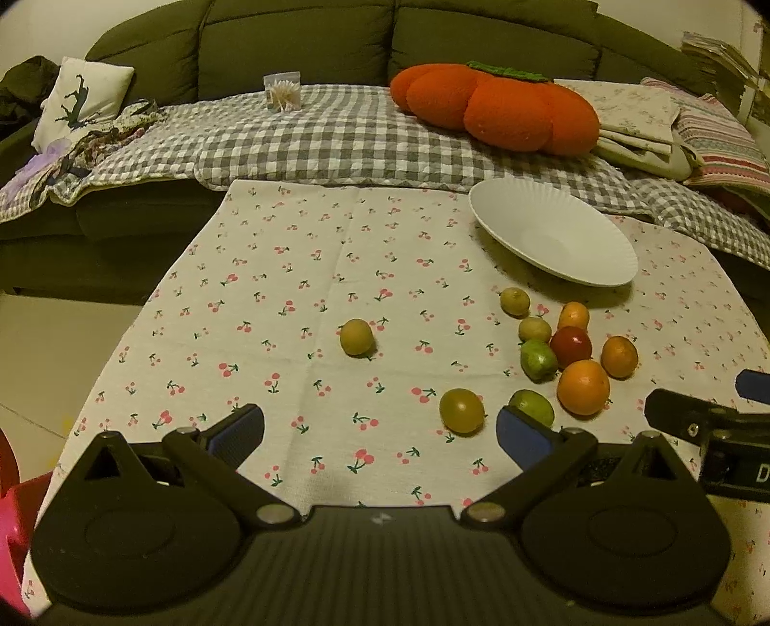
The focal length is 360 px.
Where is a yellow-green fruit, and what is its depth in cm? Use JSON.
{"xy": [356, 340], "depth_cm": 26.3}
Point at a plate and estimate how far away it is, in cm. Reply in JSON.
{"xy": [544, 225], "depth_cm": 40.3}
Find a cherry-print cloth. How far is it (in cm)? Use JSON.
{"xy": [244, 320], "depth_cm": 29.1}
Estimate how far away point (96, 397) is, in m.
0.225
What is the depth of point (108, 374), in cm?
24.1
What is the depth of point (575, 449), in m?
0.081
